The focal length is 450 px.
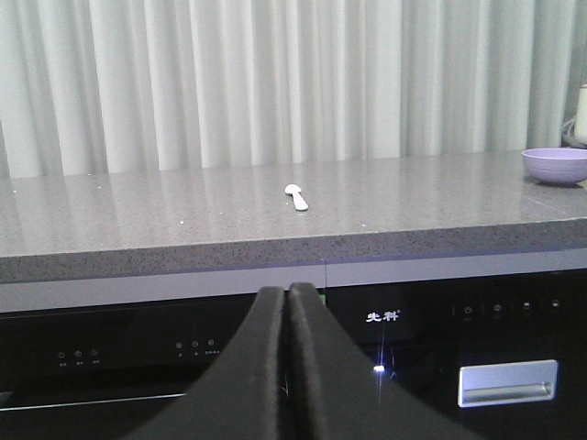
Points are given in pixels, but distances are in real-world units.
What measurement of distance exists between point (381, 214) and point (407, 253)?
9.5cm

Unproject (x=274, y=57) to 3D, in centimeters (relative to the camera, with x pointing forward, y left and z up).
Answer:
(123.4, 2.4, 38.9)

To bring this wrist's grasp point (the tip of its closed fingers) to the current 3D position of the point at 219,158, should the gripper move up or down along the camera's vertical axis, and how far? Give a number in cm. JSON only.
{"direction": "up", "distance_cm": 15.0}

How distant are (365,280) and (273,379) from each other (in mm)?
625

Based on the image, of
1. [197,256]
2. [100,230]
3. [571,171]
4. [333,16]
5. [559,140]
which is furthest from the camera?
[559,140]

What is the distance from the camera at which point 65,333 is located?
667 mm

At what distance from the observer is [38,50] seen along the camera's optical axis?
1203mm

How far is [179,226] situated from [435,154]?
83.6 centimetres

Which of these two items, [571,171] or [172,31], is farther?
[172,31]

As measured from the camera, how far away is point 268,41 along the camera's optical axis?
121.8 centimetres

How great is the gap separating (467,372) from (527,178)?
42.4 centimetres

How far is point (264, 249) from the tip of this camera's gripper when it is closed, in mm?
534

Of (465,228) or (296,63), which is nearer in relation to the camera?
(465,228)

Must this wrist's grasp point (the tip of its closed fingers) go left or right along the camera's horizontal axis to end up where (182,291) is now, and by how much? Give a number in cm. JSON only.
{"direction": "left", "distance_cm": 14.9}

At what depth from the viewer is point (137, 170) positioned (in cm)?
129.4

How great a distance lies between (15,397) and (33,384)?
3.3cm

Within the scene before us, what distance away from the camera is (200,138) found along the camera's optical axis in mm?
1249

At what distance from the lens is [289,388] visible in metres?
0.122

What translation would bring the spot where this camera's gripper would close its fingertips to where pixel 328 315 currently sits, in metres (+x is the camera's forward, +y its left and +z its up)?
(-0.022, -0.009, 0.005)

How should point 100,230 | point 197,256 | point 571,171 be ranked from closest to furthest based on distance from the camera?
point 197,256 → point 100,230 → point 571,171

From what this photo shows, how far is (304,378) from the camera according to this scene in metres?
0.088

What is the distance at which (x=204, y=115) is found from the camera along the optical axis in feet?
4.035

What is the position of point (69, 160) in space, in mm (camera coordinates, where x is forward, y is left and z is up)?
(1254, 588, 109)

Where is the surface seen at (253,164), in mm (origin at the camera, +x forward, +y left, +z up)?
(1269, 84, 101)

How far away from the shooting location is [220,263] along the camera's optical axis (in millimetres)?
656

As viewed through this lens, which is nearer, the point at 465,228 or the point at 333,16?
the point at 465,228

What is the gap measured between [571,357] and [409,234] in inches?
14.15
